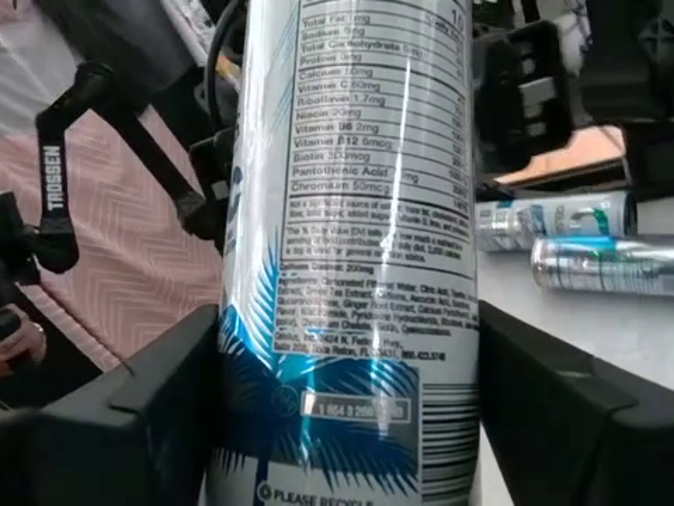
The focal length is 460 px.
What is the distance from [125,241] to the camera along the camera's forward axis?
6.741 feet

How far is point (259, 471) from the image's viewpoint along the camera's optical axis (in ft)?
0.239

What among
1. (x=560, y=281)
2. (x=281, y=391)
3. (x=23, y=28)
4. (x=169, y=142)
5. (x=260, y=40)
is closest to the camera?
(x=281, y=391)

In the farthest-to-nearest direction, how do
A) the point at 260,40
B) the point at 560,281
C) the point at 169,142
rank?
the point at 169,142 → the point at 560,281 → the point at 260,40

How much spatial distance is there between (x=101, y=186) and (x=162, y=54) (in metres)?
0.877

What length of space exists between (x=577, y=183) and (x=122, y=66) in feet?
7.461

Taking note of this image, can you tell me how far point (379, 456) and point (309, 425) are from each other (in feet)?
0.040

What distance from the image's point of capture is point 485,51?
0.657 feet

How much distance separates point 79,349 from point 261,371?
209.9 centimetres

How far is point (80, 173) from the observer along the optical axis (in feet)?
6.360

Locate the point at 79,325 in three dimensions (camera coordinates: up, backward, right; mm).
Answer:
(-306, -1820, -1089)

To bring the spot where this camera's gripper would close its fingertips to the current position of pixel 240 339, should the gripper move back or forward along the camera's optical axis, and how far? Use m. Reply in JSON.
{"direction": "back", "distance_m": 0.029}

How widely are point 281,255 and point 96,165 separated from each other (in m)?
2.257

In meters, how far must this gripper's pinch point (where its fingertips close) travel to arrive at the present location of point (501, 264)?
0.467

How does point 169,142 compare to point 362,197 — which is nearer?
point 362,197

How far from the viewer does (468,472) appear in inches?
3.24

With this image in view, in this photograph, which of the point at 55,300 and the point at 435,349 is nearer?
the point at 435,349

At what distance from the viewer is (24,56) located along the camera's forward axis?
1751 millimetres

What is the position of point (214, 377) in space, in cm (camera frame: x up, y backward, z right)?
(-2.4, -8.6, -2.4)

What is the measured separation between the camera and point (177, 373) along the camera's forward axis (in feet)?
0.225

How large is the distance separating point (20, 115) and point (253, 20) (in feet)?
6.920

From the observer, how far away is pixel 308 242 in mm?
80

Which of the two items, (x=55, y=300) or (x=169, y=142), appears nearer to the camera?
(x=55, y=300)

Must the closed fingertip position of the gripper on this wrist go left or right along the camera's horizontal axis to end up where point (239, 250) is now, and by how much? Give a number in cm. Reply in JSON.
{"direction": "left", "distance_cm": 1.9}

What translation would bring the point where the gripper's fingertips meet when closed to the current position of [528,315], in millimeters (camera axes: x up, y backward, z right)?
(-44, -359, 188)

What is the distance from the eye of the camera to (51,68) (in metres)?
1.849

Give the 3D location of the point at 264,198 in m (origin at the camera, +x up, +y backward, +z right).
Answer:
(0.010, -0.085, -0.014)
